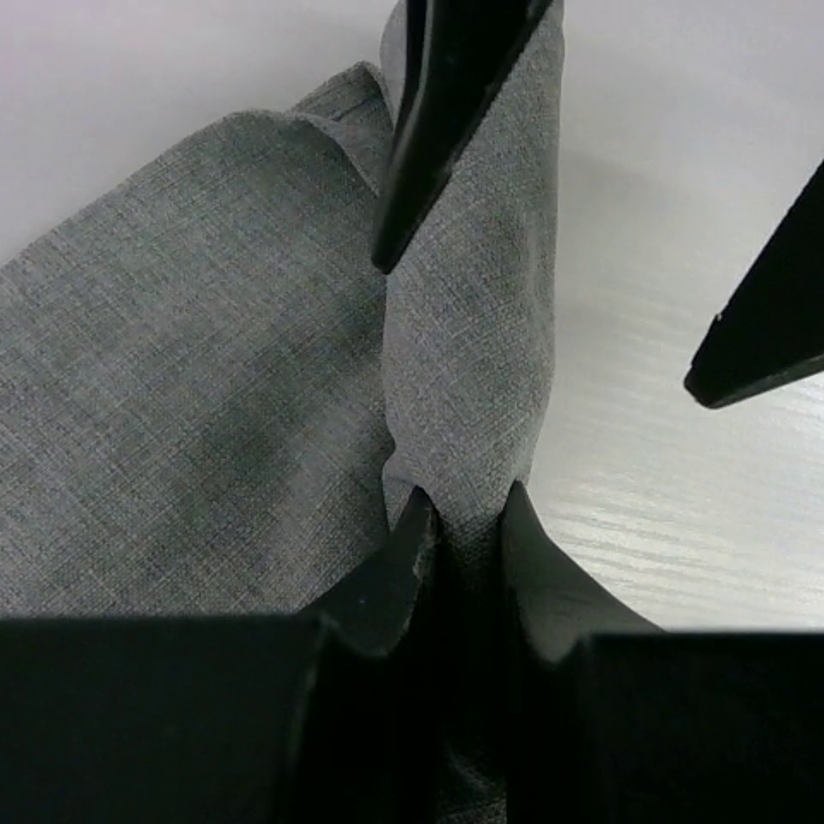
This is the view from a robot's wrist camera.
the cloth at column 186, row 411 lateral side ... left
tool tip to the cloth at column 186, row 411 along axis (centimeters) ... 2.0
